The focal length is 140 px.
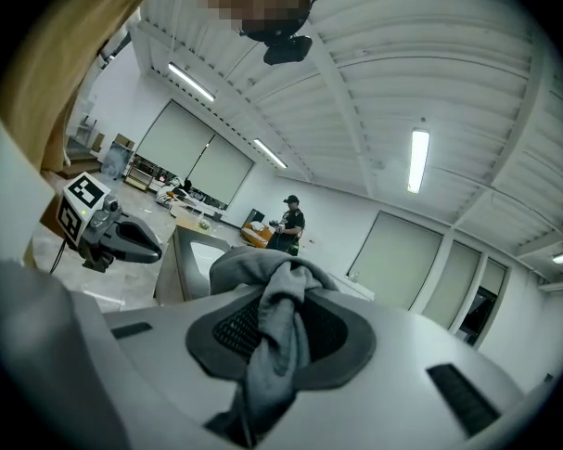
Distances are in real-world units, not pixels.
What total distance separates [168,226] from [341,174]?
400.1 cm

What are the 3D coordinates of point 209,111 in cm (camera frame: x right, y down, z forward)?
(-219.6, -337.0, 322.3)

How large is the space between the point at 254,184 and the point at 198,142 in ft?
8.130

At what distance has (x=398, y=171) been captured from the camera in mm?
1869

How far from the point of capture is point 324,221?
3770 millimetres

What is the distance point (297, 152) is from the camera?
132.11 inches

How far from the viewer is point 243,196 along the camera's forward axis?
17.267 feet

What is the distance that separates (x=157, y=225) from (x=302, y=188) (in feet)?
13.470

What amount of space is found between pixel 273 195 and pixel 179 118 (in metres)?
4.185

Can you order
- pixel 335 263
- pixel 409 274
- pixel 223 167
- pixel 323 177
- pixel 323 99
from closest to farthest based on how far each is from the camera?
pixel 323 99
pixel 409 274
pixel 335 263
pixel 323 177
pixel 223 167

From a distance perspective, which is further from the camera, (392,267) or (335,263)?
(335,263)

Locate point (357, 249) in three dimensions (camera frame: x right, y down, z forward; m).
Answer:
(1.770, 0.575, 3.013)

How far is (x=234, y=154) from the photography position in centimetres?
452.6

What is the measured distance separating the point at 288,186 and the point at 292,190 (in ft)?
0.920

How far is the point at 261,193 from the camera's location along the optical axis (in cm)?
557.4

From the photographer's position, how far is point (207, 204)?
15.389 ft

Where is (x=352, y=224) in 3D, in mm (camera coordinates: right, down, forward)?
(1773, -14, 3253)

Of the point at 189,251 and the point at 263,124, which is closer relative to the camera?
the point at 189,251

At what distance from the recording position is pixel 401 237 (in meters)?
2.495

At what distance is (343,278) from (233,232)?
371.0cm

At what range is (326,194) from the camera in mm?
3967

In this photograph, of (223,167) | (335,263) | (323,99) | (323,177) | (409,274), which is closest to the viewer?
(323,99)

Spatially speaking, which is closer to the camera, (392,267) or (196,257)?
(196,257)
